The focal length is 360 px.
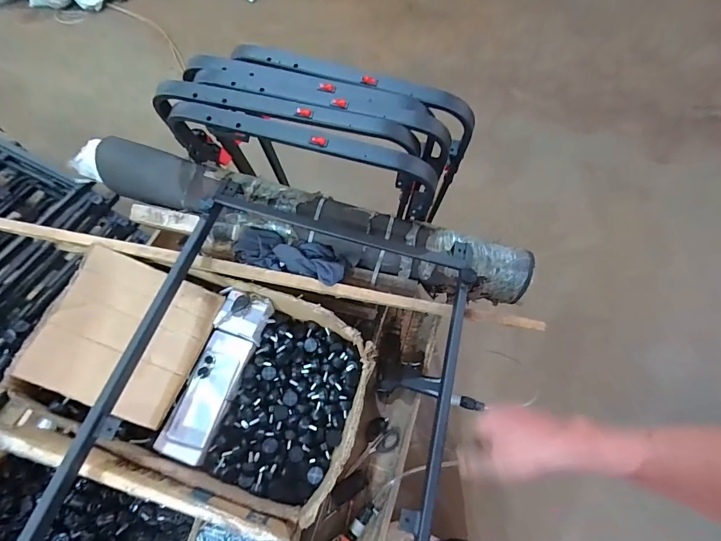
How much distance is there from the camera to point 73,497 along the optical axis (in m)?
0.57

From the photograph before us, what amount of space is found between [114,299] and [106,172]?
29.8 cm

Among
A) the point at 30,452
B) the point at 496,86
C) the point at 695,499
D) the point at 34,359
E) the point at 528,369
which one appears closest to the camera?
the point at 695,499

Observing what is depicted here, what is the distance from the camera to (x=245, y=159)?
97.6cm

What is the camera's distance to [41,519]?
0.45 m

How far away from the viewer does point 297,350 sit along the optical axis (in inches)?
28.82

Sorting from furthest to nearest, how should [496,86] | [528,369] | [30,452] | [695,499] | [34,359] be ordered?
[496,86] → [528,369] → [34,359] → [30,452] → [695,499]

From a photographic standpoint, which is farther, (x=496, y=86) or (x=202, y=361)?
(x=496, y=86)

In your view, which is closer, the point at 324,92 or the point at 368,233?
the point at 324,92

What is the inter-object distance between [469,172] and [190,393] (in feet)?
6.74

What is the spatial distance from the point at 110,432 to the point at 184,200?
429 millimetres

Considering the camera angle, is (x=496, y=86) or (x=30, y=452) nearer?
(x=30, y=452)

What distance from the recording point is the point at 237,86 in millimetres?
612

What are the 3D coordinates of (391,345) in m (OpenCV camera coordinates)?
(0.070, 0.169, 0.821)

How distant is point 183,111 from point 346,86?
272 mm

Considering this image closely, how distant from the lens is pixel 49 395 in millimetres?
616

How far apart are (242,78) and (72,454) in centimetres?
61.8

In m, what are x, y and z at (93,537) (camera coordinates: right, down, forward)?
(-0.410, 0.411, 0.558)

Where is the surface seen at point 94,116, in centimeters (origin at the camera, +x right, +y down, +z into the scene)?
(-150.1, -87.1, 204.8)

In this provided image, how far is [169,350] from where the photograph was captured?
66.4 centimetres

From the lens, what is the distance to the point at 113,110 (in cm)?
212.5

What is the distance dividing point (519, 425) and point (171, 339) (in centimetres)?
58.9

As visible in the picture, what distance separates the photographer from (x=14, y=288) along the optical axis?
1.14m
